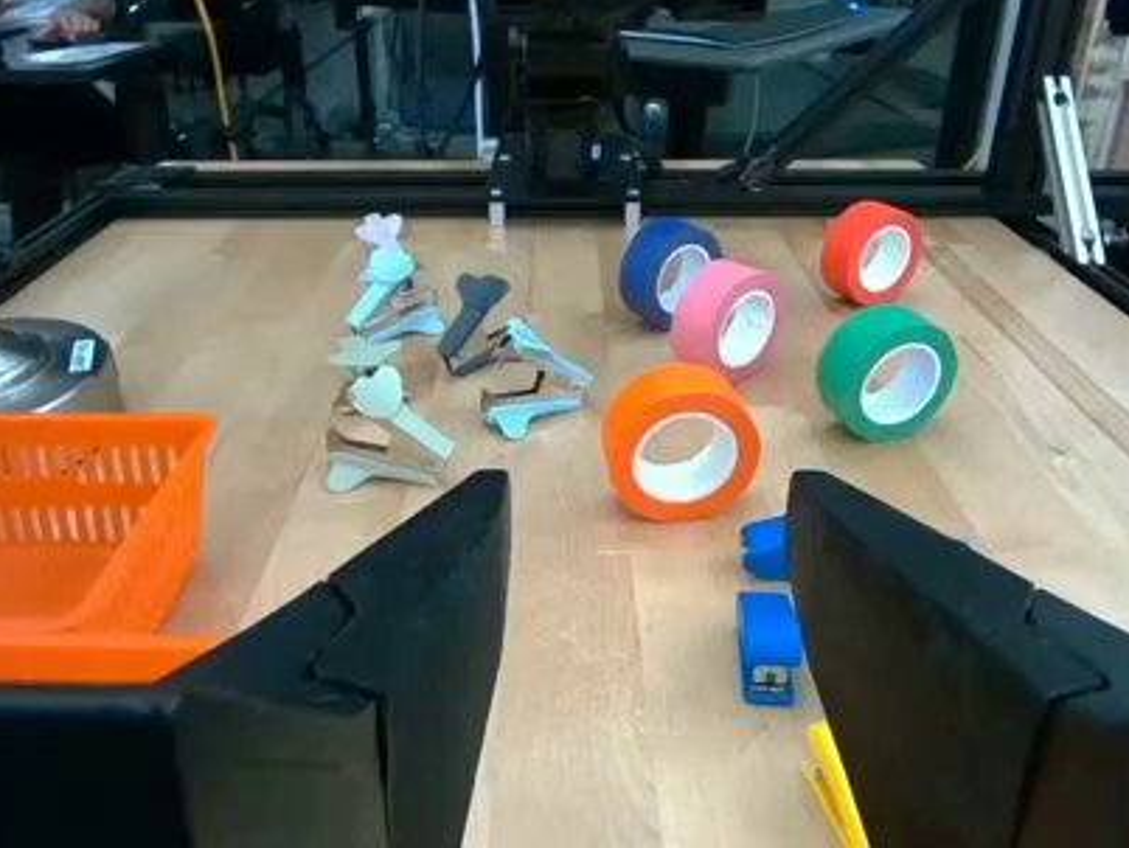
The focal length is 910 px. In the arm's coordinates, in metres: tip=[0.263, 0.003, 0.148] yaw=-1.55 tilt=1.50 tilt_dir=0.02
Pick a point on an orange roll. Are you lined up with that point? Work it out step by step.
Orange roll: at (681, 445)
Where the gripper would land, going straight down: below the picture
Error right in the picture ≈ 0.043 m
Error up in the picture ≈ 0.248 m
Picture right, in the arm's axes = (cos(yaw), sin(yaw)) = (cos(-1.55), sin(-1.55)) = (0.021, -1.000)
Picture up, in the arm's axes = (-sin(yaw), cos(yaw)) = (1.000, 0.021)
Move = error right × picture right + error up × picture up = 0.043 × (0.021, -1.000) + 0.248 × (1.000, 0.021) = (0.249, -0.038) m
New position = tip + move = (0.263, 0.003) + (0.249, -0.038) = (0.512, -0.035) m
Length of the move = √(0.249² + (-0.038)²) = 0.252 m
Lined up (within 0.02 m)? 0.252 ≥ 0.02, so no
